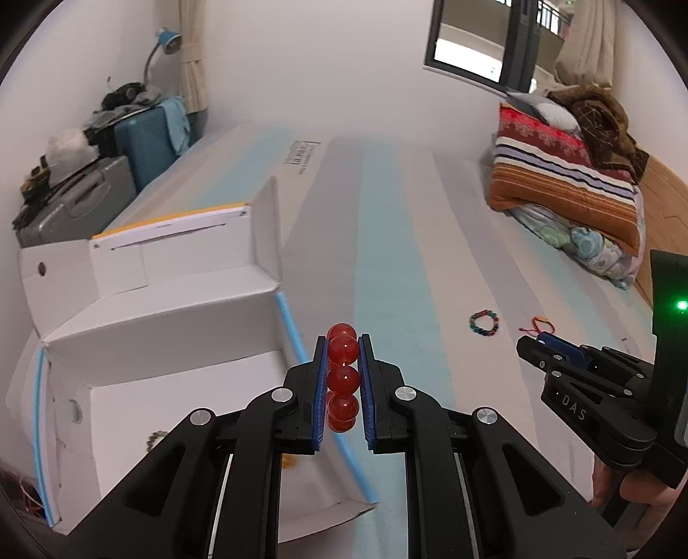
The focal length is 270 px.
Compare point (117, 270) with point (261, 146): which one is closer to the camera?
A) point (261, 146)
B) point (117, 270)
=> B) point (117, 270)
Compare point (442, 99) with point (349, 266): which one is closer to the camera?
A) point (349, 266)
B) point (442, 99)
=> A) point (349, 266)
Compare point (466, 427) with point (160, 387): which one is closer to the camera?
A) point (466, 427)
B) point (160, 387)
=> A) point (466, 427)
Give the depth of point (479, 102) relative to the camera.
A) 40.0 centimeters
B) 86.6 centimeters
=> B) 86.6 centimeters
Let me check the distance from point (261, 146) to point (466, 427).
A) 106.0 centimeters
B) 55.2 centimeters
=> A) 106.0 centimeters
